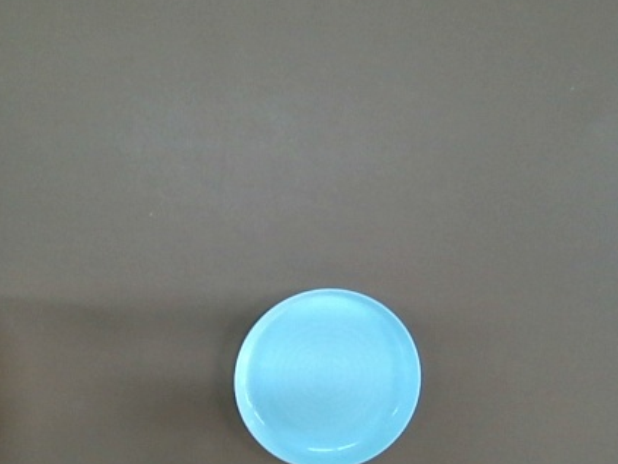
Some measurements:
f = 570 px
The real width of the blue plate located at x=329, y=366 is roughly 18.6 centimeters.
